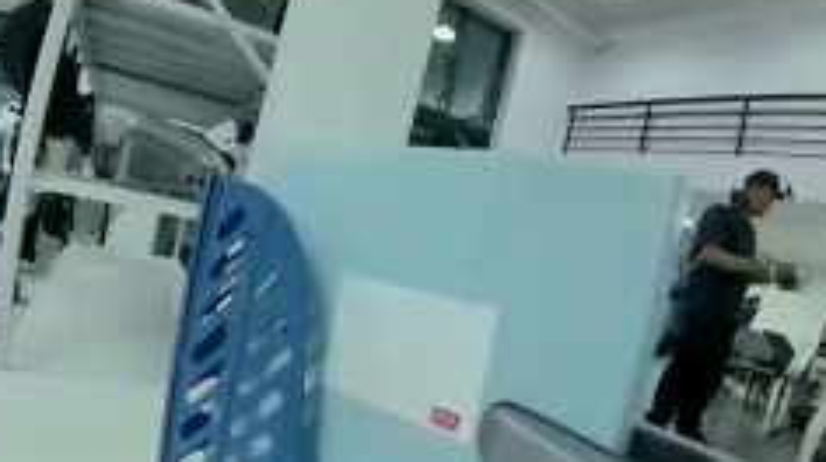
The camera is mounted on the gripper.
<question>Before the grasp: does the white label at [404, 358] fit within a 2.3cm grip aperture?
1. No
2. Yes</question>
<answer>1. No</answer>
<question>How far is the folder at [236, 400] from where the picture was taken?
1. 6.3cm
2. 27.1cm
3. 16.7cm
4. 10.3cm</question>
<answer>2. 27.1cm</answer>
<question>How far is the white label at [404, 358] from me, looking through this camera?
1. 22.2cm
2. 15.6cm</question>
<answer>1. 22.2cm</answer>
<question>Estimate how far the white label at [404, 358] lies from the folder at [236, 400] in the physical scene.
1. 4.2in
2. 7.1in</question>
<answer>1. 4.2in</answer>
